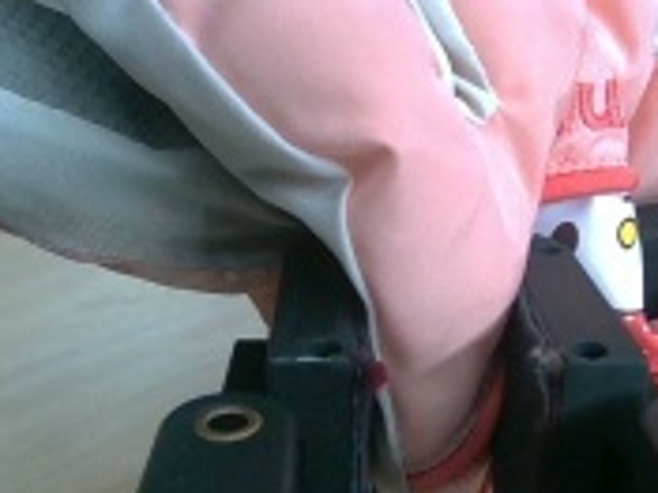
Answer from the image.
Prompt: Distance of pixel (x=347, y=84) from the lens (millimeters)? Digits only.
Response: 80

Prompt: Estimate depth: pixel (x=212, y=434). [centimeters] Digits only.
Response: 7.1

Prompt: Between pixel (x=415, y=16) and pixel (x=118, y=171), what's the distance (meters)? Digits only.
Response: 0.035

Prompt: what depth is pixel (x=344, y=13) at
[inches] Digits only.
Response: 3.1

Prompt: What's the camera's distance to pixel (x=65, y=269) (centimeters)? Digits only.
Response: 28.9

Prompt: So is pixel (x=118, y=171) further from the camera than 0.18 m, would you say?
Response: No

